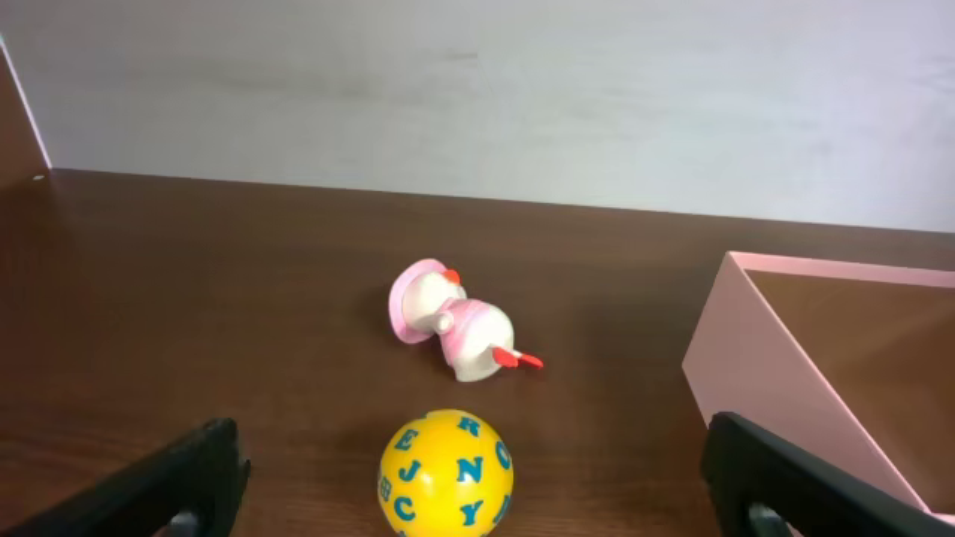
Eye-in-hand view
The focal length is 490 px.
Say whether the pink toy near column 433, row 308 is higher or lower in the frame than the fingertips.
Higher

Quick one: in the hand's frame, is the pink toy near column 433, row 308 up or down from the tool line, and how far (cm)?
10.6cm down

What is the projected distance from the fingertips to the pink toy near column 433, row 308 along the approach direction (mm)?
Approximately 231mm

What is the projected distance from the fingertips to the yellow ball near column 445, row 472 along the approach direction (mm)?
Approximately 88mm

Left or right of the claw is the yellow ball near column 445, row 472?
Left

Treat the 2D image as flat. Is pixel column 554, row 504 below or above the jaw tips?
Below

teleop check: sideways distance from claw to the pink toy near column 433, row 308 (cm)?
3.3cm to the left

